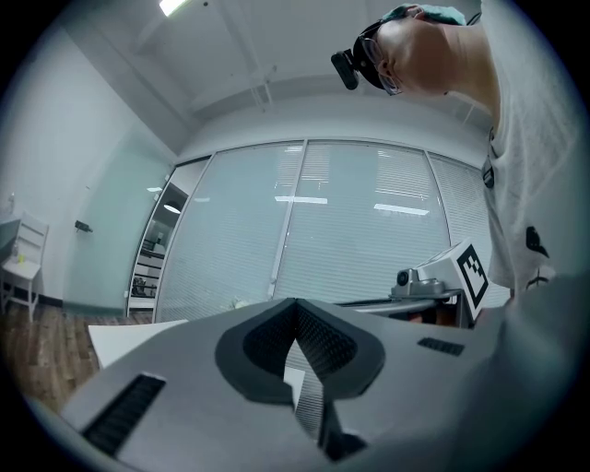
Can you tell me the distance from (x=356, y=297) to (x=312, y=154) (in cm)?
109.2

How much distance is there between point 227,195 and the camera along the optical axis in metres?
1.098

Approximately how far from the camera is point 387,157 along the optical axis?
3.019ft

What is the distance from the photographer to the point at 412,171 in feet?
2.741

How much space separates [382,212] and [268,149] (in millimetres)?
1124

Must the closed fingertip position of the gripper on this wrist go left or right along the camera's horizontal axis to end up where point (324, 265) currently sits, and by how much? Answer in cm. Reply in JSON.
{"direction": "right", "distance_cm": 15.5}

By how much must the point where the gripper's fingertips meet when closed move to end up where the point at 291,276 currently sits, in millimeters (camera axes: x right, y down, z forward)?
(-25, 187, 660)

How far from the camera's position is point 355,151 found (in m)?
0.997

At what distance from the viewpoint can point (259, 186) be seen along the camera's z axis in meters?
1.051

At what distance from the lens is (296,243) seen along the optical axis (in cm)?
83.0

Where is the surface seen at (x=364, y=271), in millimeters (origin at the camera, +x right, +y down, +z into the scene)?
(379, 205, 698)

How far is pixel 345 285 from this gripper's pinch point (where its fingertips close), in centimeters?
67.8

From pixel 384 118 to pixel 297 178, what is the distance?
128.7 cm

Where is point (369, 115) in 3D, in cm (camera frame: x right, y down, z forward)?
(81.8, -130.4, 114.6)

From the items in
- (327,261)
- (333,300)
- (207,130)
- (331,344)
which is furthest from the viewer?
(207,130)

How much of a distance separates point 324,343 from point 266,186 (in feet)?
3.556

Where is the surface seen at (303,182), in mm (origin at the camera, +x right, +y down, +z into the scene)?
(65, -380, 978)

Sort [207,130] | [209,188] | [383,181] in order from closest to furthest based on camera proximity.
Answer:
[383,181] < [209,188] < [207,130]

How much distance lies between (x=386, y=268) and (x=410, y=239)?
9.74 inches

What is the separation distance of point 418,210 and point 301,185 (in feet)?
2.712

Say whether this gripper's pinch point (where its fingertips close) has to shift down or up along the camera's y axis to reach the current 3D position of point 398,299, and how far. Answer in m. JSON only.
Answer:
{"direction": "down", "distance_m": 0.023}

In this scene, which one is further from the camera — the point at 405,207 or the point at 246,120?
the point at 246,120

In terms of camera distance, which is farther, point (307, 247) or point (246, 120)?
point (246, 120)

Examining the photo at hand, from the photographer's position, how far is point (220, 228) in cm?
99.4

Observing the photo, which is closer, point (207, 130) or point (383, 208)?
point (383, 208)

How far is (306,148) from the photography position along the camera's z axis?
1101 millimetres

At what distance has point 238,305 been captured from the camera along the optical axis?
0.573 m
